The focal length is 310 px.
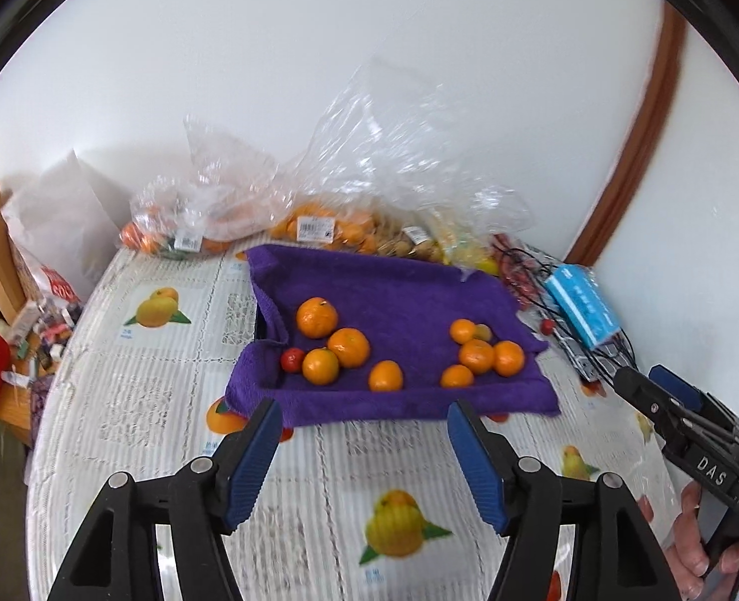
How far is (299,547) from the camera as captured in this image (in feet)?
0.57

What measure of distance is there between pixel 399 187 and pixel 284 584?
1.160 feet

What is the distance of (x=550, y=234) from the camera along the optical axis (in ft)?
2.13

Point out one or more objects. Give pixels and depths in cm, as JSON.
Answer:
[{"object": "tablecloth", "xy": [136, 377], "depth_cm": 23.6}, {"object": "small red fruit", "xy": [291, 360], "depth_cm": 27.7}, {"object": "purple towel", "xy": [409, 286], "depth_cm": 43.4}]

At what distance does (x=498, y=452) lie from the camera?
0.08 metres

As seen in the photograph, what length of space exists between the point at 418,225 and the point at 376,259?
13.0 cm

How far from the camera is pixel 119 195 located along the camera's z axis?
0.42 metres

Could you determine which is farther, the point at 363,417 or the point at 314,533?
the point at 363,417

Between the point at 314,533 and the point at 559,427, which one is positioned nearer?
the point at 314,533

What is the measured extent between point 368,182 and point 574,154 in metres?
0.54

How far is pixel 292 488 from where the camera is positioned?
212 millimetres

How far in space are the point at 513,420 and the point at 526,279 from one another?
0.27 m

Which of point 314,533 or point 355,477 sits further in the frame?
point 355,477

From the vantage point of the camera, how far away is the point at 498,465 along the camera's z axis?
2.76 inches

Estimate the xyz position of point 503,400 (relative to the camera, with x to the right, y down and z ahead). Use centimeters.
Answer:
(15.0, 10.9, 30.5)

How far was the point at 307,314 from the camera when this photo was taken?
1.006 feet

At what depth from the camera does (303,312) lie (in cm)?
30.9

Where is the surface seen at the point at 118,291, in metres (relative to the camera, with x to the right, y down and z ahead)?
(-0.323, -0.019, 0.299)
